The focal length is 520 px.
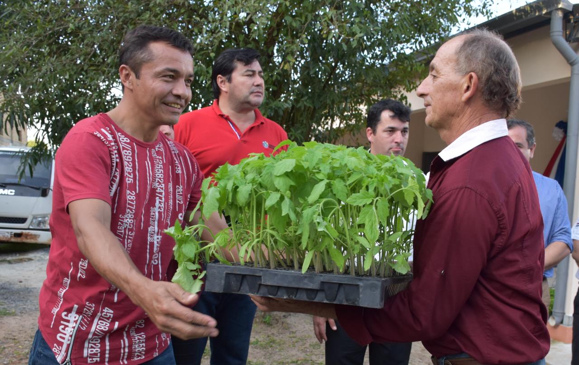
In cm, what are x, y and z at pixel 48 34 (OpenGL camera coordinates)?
(-255, 157, -548)

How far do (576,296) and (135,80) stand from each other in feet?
10.0

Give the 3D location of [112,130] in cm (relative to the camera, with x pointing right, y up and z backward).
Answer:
(-67, 20, -196)

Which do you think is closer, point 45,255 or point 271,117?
point 271,117

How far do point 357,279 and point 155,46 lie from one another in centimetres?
128

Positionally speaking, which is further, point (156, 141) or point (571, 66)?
point (571, 66)

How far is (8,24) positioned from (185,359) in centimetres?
448

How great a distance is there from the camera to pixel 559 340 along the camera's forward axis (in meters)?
5.54

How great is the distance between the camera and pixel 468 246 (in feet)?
4.96

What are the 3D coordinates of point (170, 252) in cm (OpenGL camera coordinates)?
(-48, -28, -209)

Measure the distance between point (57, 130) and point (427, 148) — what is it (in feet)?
25.2

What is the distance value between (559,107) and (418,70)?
3531 mm

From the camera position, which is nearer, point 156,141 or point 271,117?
point 156,141

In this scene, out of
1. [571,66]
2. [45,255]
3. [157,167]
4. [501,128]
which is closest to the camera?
[501,128]

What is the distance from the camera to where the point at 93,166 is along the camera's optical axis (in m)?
1.77

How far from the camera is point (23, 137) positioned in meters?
31.2

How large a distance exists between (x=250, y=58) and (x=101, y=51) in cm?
290

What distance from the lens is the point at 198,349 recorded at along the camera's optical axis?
288 cm

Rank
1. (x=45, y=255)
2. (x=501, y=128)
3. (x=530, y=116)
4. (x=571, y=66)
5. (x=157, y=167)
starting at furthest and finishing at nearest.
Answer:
(x=45, y=255) → (x=530, y=116) → (x=571, y=66) → (x=157, y=167) → (x=501, y=128)

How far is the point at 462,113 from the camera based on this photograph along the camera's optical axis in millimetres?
1742

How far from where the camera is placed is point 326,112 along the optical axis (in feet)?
19.4

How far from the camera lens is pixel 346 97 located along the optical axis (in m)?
5.95

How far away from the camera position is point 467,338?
1.62 m
